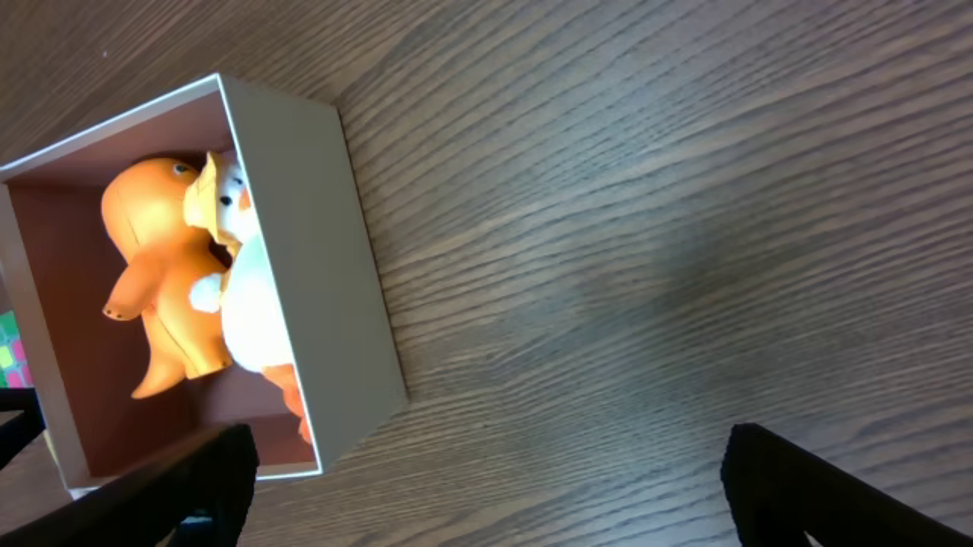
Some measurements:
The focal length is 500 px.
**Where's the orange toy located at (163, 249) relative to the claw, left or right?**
It's left for the orange toy located at (163, 249).

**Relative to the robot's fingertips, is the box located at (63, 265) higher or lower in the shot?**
In the shot, the box located at (63, 265) appears higher than the robot's fingertips.

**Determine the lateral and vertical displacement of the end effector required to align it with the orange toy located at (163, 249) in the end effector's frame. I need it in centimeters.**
It's 19.2 centimeters left and 3.8 centimeters down in the gripper's frame.

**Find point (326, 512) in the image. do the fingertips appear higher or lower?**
The fingertips are higher in the image.

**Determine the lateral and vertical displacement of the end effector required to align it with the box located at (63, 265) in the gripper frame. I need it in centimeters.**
Aligning the claw with the box located at (63, 265) in the gripper frame takes 26.5 centimeters left and 5.3 centimeters down.

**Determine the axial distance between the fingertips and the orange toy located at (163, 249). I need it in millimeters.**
198 millimeters more.

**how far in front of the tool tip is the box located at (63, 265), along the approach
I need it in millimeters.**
207 millimeters from the fingertips.

